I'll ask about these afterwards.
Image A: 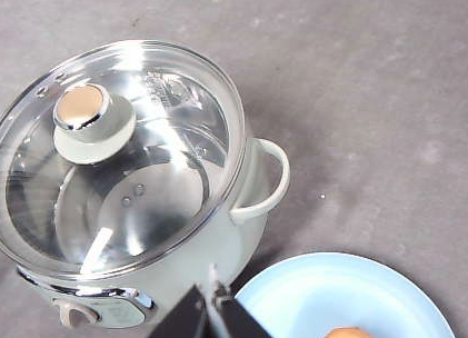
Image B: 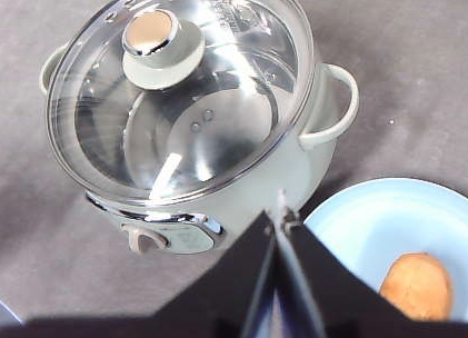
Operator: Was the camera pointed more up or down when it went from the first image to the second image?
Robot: Down.
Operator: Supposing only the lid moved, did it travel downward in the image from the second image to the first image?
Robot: Yes.
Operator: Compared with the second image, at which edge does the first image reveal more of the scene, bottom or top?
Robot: Top.
